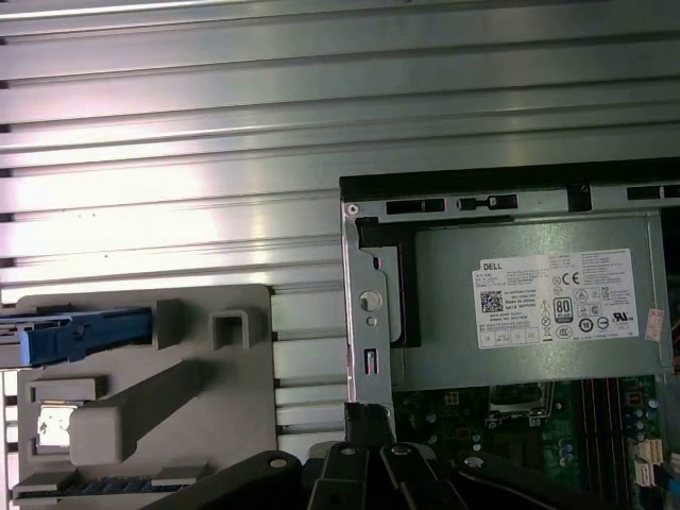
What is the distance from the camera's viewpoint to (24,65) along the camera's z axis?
370mm

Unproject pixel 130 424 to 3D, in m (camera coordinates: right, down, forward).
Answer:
(-0.113, 0.089, 0.225)

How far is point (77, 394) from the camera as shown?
1.118ft

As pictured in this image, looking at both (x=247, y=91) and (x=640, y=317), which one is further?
(x=247, y=91)

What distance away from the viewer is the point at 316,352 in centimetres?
35.8

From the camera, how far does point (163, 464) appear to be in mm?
349

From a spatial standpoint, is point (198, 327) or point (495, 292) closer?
point (495, 292)

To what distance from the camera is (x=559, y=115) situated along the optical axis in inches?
14.41

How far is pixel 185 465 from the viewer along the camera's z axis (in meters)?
0.349

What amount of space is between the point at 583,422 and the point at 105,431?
1.118 ft

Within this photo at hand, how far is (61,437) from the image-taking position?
13.27 inches

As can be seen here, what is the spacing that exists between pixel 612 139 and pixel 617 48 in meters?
0.082

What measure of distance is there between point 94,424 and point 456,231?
20.7 cm

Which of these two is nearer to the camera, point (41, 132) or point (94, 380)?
point (94, 380)

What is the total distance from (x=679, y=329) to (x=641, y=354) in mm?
147

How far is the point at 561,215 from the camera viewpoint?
0.197m

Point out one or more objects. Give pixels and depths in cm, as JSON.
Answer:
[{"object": "power supply", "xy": [468, 352], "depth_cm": 20.0}, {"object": "grey holder", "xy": [228, 426], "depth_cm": 35.1}]

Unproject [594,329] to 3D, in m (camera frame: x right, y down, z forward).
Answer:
(0.122, 0.033, 0.200)
